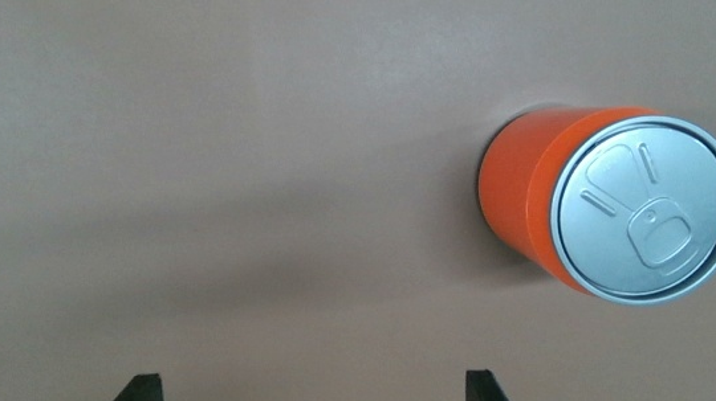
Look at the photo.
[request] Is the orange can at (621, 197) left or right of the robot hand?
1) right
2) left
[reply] 1
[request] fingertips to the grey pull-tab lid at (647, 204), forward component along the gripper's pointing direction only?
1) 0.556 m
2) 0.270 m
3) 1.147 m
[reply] 2
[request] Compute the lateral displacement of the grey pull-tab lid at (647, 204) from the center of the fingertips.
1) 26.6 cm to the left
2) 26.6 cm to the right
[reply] 2
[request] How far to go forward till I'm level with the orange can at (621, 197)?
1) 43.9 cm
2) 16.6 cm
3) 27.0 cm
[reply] 3
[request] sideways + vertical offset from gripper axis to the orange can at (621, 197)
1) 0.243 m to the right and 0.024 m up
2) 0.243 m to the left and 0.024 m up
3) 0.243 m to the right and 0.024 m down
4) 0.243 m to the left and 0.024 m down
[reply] 1
